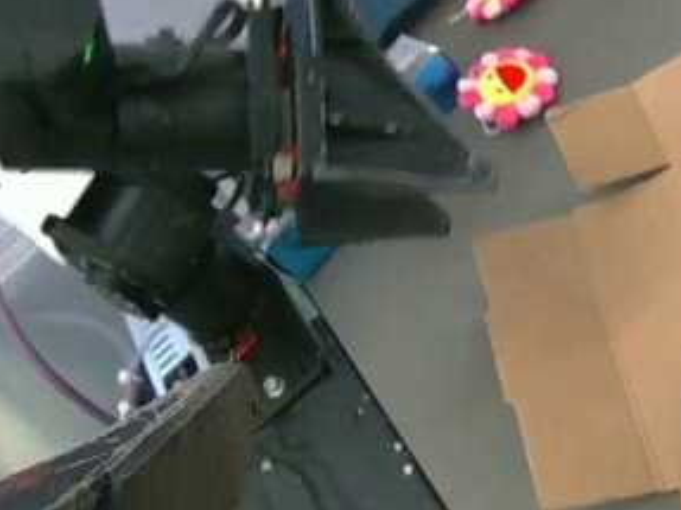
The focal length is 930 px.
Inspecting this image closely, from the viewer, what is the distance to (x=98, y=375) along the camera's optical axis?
73.7 cm

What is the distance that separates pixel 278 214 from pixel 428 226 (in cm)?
9.5

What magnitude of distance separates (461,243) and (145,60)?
25.4 cm

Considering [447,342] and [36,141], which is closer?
[36,141]

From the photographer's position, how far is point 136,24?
33.54 inches

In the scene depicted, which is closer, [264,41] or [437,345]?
[264,41]

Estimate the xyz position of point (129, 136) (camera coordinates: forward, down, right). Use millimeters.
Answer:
(405, -49, -86)

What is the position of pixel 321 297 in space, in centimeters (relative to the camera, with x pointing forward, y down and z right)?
(64.2, 2.9, -1.1)

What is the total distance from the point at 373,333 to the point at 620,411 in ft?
0.60

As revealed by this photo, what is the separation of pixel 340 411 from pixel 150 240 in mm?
151

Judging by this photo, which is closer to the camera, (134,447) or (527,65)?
(134,447)

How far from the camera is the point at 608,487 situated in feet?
1.42

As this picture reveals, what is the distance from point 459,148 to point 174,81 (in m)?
0.12

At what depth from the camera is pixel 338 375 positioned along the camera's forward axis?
59.3 cm

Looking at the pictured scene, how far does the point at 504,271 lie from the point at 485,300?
3.8 centimetres

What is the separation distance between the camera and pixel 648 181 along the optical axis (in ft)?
1.73

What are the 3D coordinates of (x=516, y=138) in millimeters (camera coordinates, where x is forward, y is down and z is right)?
(608, -77, 117)

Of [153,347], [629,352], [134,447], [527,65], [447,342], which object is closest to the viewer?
[134,447]

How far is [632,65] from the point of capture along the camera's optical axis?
22.92 inches

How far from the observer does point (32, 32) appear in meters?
0.34

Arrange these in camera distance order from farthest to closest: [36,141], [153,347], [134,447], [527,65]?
[153,347] → [527,65] → [36,141] → [134,447]

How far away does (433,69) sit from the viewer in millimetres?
644

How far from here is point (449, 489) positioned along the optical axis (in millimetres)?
506
